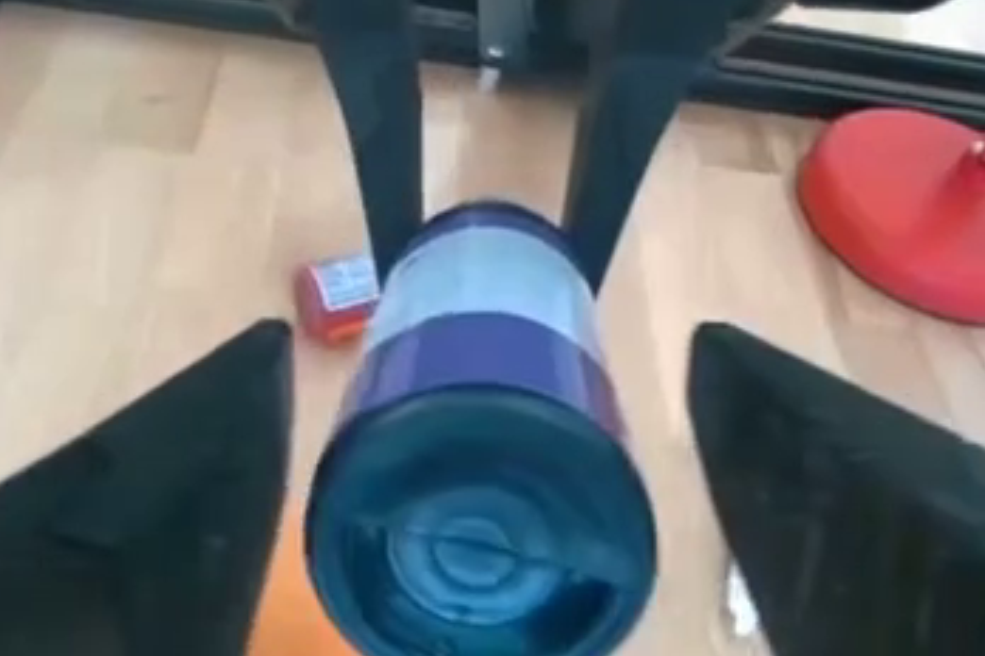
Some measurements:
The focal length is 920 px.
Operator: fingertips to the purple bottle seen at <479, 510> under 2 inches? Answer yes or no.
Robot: Yes
